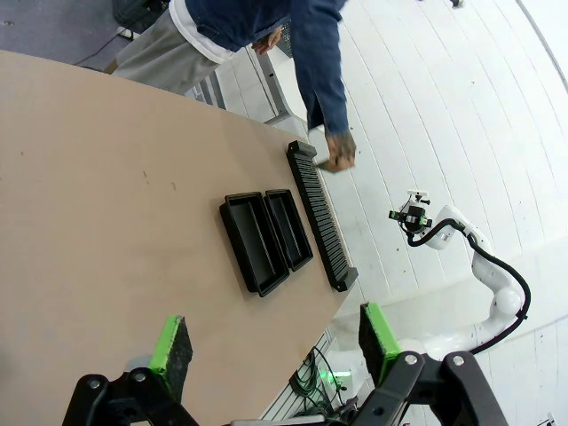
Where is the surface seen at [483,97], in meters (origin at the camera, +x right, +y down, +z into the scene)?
(1.285, -0.765, 1.657)

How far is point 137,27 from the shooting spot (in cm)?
169.8

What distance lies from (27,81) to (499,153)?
2.182 meters

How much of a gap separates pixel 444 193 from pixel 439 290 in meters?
0.641

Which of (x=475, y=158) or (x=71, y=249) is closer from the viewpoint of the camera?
(x=71, y=249)

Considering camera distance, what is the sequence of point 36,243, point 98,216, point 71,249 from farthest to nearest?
point 98,216 → point 71,249 → point 36,243

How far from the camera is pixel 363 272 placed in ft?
7.007

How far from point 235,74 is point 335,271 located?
216.1 centimetres

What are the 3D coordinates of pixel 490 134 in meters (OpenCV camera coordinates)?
(1.312, -0.520, 1.669)

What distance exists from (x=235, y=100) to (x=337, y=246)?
1.917m

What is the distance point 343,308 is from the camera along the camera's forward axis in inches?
86.97

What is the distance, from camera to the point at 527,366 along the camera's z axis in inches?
62.82

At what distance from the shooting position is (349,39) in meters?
1.981

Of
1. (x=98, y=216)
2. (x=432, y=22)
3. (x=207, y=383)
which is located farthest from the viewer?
(x=432, y=22)

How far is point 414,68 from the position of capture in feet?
5.996

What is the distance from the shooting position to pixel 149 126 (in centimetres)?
46.3

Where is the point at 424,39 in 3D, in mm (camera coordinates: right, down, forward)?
(958, -1194, 1768)

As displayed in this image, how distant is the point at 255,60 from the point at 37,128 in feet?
8.021

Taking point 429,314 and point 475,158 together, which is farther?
point 429,314

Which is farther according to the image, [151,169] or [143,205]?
[151,169]

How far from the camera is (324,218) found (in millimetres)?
1032

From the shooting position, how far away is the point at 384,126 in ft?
6.443

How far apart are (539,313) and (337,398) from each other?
5.333 feet
